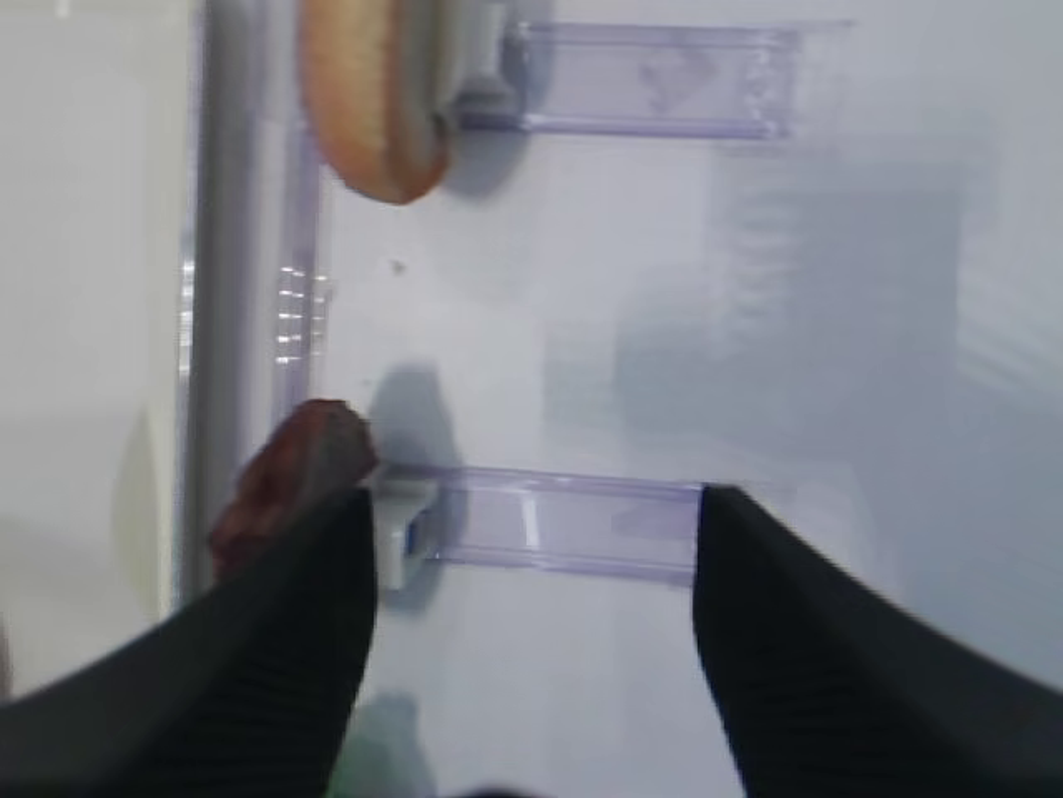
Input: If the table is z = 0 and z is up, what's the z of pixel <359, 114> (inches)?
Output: Its height is 3.4 in.
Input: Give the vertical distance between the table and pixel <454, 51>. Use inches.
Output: Its height is 1.8 in.
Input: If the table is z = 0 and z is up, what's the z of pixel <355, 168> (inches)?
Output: It's 3.0 in up.
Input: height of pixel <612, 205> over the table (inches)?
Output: Its height is 0.0 in.
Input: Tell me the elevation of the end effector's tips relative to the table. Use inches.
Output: I'd estimate 6.0 in.
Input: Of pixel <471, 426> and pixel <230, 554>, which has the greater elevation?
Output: Pixel <230, 554> is higher.
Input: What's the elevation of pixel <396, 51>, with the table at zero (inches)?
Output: It's 3.5 in up.
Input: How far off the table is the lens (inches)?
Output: It's 10.7 in up.
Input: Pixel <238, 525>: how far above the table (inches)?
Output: It's 3.6 in up.
